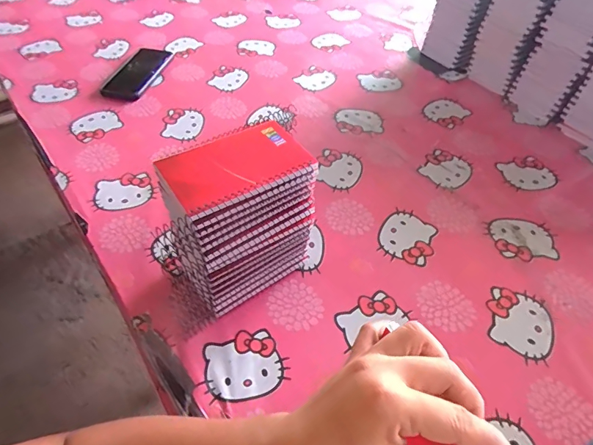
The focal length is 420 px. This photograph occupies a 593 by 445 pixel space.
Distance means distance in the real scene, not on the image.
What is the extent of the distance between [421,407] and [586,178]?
608mm

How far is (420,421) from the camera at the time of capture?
0.682ft

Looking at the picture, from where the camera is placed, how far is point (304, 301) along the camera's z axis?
19.46 inches

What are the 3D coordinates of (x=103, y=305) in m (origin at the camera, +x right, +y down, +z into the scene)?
(-0.667, 0.285, 1.447)

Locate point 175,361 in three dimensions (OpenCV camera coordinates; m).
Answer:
(-0.128, 0.147, 0.444)

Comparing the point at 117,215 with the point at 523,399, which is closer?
the point at 523,399

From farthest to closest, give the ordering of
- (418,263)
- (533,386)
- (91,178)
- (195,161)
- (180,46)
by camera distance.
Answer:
(180,46)
(91,178)
(418,263)
(533,386)
(195,161)

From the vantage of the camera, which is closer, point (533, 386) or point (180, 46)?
point (533, 386)

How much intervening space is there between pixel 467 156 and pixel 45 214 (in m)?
1.43

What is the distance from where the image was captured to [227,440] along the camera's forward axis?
0.836 ft

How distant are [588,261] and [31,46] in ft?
3.54

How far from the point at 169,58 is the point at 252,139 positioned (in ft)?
1.75

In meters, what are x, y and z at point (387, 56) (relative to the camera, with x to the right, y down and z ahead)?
(0.191, -0.347, 0.876)

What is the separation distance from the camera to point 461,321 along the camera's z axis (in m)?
0.48

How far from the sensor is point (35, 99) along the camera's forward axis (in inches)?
29.95

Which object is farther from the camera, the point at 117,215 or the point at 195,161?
the point at 117,215

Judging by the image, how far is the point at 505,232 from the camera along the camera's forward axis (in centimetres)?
57.0

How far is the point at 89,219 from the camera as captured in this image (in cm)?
57.4

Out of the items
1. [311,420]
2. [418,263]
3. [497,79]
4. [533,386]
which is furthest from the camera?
[497,79]

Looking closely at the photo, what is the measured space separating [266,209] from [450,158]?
0.39 m

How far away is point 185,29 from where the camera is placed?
3.073 ft

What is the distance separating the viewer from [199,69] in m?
0.82

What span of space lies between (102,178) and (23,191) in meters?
0.96
